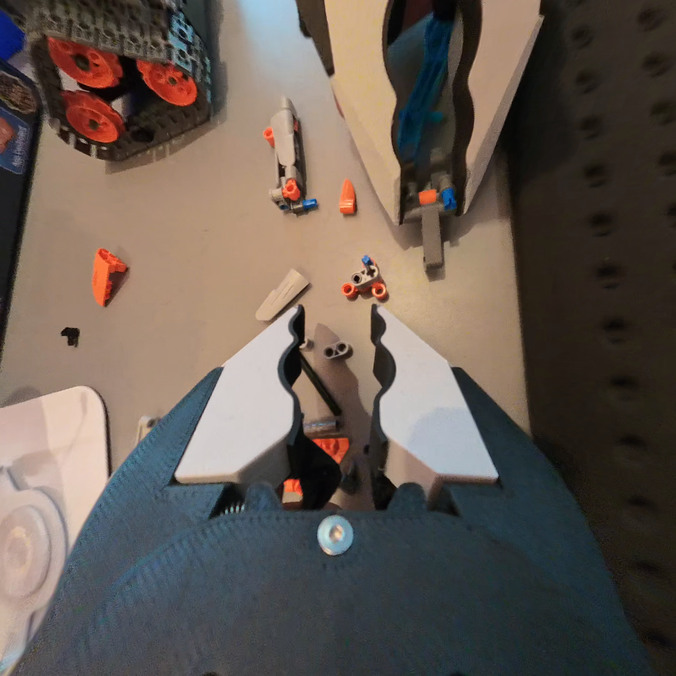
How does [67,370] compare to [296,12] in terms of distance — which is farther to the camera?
[67,370]

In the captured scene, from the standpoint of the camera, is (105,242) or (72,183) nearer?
(105,242)

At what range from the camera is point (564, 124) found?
123 mm

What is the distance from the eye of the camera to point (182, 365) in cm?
20.1

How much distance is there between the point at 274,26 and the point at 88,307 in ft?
0.859

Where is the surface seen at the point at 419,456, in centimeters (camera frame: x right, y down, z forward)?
(1.9, 2.8, 6.6)

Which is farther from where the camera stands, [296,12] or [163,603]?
[296,12]

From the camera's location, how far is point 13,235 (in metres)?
0.273

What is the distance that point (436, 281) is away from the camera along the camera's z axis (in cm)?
15.3

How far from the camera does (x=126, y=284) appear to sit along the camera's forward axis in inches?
8.92

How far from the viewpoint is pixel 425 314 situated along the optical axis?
0.502 feet

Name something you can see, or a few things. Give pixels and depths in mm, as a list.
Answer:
- orange wedge [106, 274]: 216 mm
- black axle [318, 384]: 162 mm
- dark studded mat [603, 292]: 112 mm
- light grey panel [283, 292]: 174 mm
- small grey two-hole connector [338, 351]: 159 mm
- white tray [55, 439]: 228 mm

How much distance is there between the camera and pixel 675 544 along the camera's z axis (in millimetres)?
98

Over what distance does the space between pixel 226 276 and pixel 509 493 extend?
7.64 inches

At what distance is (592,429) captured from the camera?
0.361 feet

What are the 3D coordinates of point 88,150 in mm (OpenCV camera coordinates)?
(-207, -156, 235)

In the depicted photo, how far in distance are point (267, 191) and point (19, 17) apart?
0.180 metres

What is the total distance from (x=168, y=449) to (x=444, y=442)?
0.218 feet
